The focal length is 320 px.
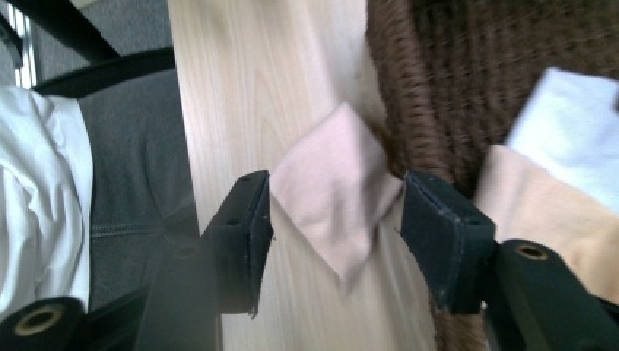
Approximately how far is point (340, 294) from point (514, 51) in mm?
217

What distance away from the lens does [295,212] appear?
218 mm

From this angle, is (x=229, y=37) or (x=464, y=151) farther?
(x=229, y=37)

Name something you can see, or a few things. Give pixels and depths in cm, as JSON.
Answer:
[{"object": "white cloth", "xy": [577, 125], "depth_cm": 20.5}, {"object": "pink cloth", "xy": [336, 198], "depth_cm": 21.8}]

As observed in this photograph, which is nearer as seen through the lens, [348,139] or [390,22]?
[390,22]

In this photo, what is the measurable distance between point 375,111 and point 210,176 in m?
0.14

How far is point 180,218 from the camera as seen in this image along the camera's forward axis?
15.42 inches

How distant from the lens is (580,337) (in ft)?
0.16

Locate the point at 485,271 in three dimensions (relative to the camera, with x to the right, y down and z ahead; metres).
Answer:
(0.041, 0.022, 0.072)

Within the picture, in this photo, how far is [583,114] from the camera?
0.674ft

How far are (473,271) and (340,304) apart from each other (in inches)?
6.83

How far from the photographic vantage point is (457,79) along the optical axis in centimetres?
23.2

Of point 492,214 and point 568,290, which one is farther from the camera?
point 492,214

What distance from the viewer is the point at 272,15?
270mm

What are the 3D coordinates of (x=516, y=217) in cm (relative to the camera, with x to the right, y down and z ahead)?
(12.0, 2.4, 18.3)

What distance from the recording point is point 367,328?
0.736ft

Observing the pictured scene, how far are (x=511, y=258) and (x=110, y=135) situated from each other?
0.40 metres

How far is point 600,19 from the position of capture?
22.2 centimetres
